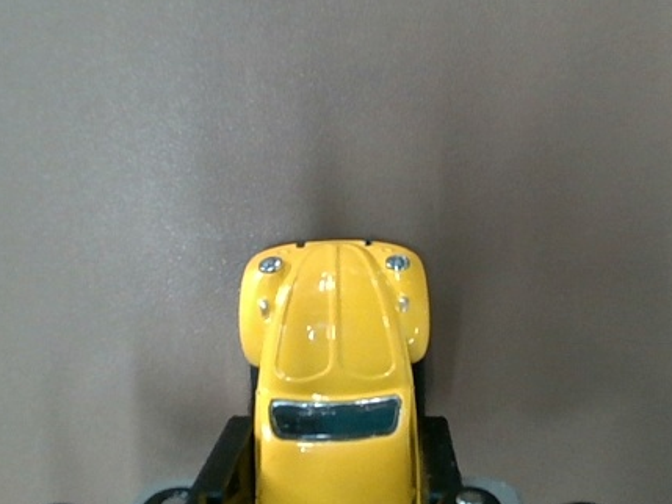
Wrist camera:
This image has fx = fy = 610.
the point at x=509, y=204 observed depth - 17 centimeters
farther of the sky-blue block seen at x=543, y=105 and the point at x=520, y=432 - Not in frame
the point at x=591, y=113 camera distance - 16 centimeters
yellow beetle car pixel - x=332, y=390
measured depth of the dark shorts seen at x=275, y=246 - Not in the image
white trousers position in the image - No white trousers in this image
